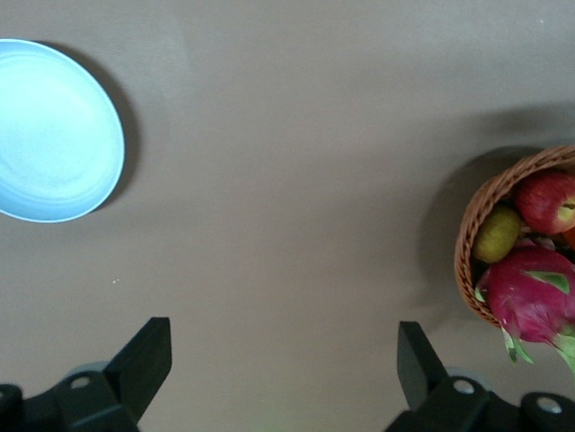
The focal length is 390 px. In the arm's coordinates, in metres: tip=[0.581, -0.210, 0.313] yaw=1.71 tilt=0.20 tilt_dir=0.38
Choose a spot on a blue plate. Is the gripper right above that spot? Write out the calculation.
Blue plate: pixel (47, 133)
Spot straight below the gripper: (287, 175)
Error right in the picture ≈ -0.270 m
Error up in the picture ≈ 0.059 m
Picture right, in the arm's axes = (cos(yaw), sin(yaw)) = (cos(1.71), sin(1.71)) = (-0.139, 0.990)
Picture up, in the arm's axes = (-sin(yaw), cos(yaw)) = (-0.990, -0.139)
Move = error right × picture right + error up × picture up = -0.270 × (-0.139, 0.990) + 0.059 × (-0.990, -0.139) = (-0.021, -0.276) m
Goal = tip + move = (0.581, -0.210) + (-0.021, -0.276) = (0.560, -0.486) m
Length of the move = √((-0.021)² + (-0.276)²) = 0.277 m
Lined up (within 0.02 m)? 0.277 ≥ 0.02, so no
